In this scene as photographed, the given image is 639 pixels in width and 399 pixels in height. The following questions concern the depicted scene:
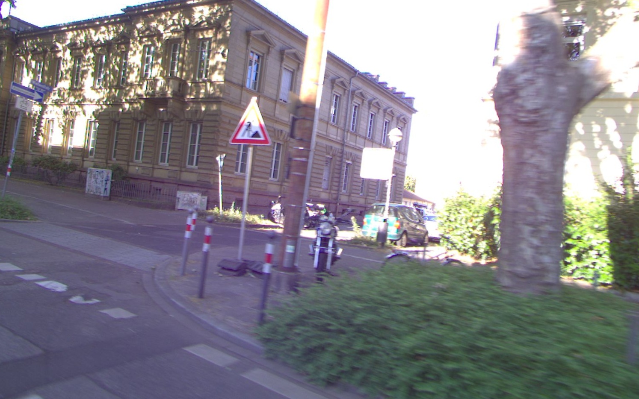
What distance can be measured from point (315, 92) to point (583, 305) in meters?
4.25

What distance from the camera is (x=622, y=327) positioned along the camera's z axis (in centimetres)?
514

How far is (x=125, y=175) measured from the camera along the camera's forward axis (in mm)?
23608

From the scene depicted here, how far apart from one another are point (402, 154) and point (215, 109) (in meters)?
22.2

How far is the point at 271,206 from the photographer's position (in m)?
24.8

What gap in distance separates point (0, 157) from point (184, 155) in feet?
65.1

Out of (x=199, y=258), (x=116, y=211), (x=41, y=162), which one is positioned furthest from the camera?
(x=41, y=162)

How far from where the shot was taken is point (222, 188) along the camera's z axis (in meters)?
20.8

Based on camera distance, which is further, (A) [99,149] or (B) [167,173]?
(A) [99,149]

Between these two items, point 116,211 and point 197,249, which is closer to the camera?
point 197,249

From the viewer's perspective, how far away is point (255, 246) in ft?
37.8

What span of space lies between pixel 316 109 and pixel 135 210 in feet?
44.6

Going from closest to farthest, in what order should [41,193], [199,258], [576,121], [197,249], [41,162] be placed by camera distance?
[576,121], [199,258], [197,249], [41,193], [41,162]

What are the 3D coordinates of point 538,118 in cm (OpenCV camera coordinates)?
(218, -78, 424)

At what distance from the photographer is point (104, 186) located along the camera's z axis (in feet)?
62.4

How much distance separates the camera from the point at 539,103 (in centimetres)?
422

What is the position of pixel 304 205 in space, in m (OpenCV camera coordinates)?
(-0.22, 0.08, 6.29)

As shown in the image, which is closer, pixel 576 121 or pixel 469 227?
pixel 576 121

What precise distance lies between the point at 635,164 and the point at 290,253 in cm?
925

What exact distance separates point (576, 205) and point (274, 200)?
52.2 feet

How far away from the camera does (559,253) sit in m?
4.47

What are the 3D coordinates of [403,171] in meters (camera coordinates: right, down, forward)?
(7.71, -2.51, 39.11)

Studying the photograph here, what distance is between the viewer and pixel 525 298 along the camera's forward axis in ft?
14.3
